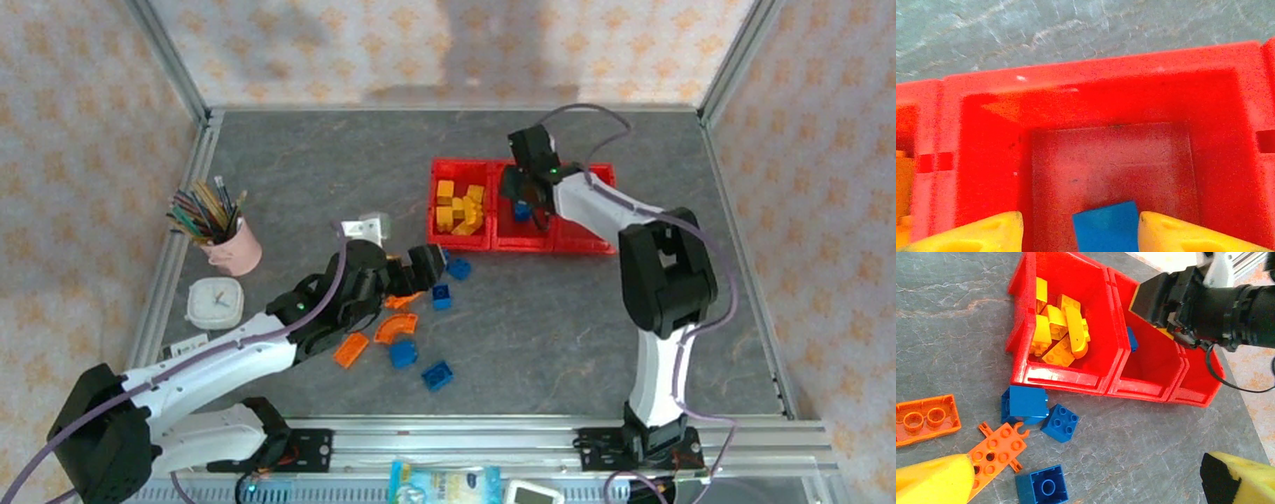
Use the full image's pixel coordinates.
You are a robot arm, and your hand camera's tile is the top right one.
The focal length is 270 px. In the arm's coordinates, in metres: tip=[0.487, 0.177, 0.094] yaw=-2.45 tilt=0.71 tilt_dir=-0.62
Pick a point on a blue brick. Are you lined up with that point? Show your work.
Blue brick: at (1109, 250)
Going straight down, the gripper lands at: (1097, 213)
Gap right in the image ≈ 0.005 m
Gap up in the image ≈ -0.017 m
Image right, in the arm's axes = (cos(yaw), sin(yaw)) = (cos(-2.45), sin(-2.45)) = (-0.770, -0.638)
Image up, in the arm's axes = (-sin(yaw), cos(yaw)) = (0.638, -0.770)
Move = gap right × image right + gap up × image up = 0.005 × (-0.770, -0.638) + (-0.017) × (0.638, -0.770) = (-0.015, 0.010) m
New position = tip + move = (0.487, 0.177) + (-0.015, 0.010) = (0.472, 0.187) m
Length of the move = √((-0.015)² + 0.010²) = 0.018 m
Lined up (within 0.02 m)? 0.018 < 0.02, so yes
